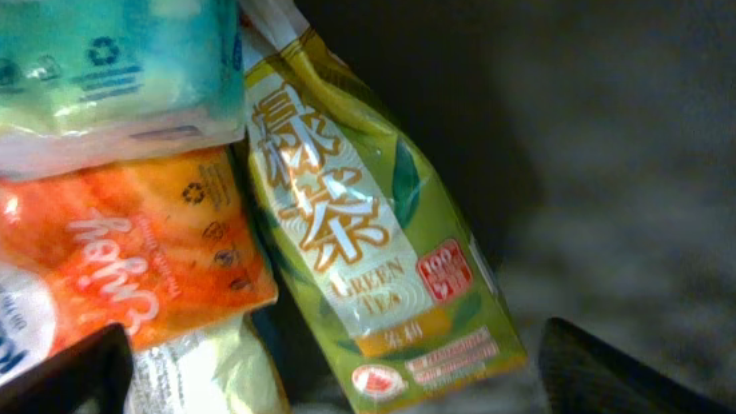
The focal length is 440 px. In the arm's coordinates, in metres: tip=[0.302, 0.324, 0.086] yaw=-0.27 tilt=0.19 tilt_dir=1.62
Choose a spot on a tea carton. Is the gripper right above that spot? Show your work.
Tea carton: at (370, 258)
Going straight down, the gripper lands at: (341, 295)
Gap right in the image ≈ 0.007 m
Gap up in the image ≈ 0.011 m
Image right, in the arm's axes = (cos(yaw), sin(yaw)) = (cos(-0.27), sin(-0.27)) = (0.964, -0.267)
Image up, in the arm's axes = (-sin(yaw), cos(yaw)) = (0.267, 0.964)
Move = gap right × image right + gap up × image up = 0.007 × (0.964, -0.267) + 0.011 × (0.267, 0.964) = (0.010, 0.009) m
Target = tip + move = (0.302, 0.324) + (0.010, 0.009) = (0.312, 0.333) m
Length of the move = √(0.010² + 0.009²) = 0.013 m
Lined up (within 0.02 m)? 0.013 < 0.02, so yes
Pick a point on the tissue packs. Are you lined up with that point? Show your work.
Tissue packs: at (84, 265)
Going straight down, the gripper lands at: (341, 295)
Gap right in the image ≈ -0.070 m
Gap up in the image ≈ 0.008 m
Image right, in the arm's axes = (cos(yaw), sin(yaw)) = (cos(-0.27), sin(-0.27)) = (0.964, -0.267)
Image up, in the arm's axes = (-sin(yaw), cos(yaw)) = (0.267, 0.964)
Move = gap right × image right + gap up × image up = -0.070 × (0.964, -0.267) + 0.008 × (0.267, 0.964) = (-0.065, 0.026) m
Target = tip + move = (0.302, 0.324) + (-0.065, 0.026) = (0.237, 0.350) m
Length of the move = √((-0.065)² + 0.026²) = 0.070 m
Lined up (within 0.02 m)? 0.070 ≥ 0.02, so no
